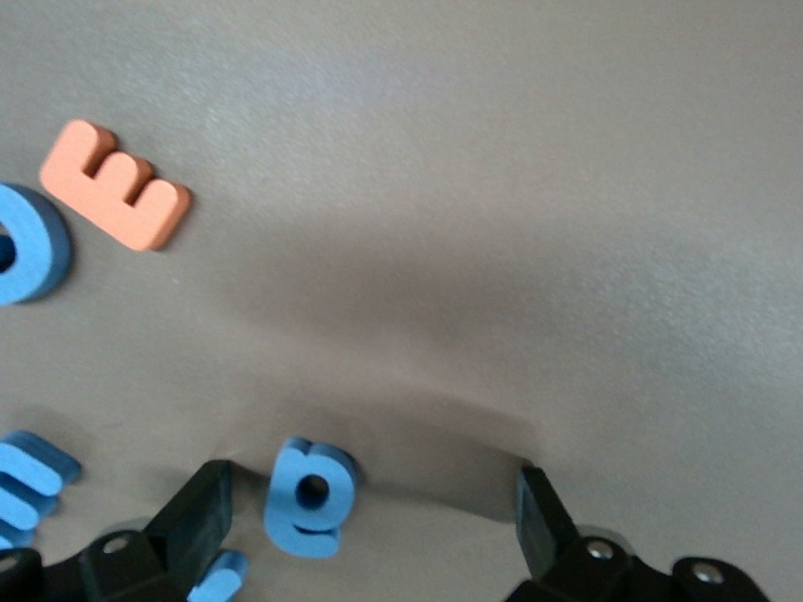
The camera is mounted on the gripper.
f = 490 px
[request] how much to nudge the hand left or right for the orange letter located at (109, 188)
Report lengths in centimetres.
[reply] About 6.4cm to the left.
[request] Which way, up or down in its own camera frame, should the end effector shift to point directly at the orange letter located at (109, 188)?
[reply] Should be up.
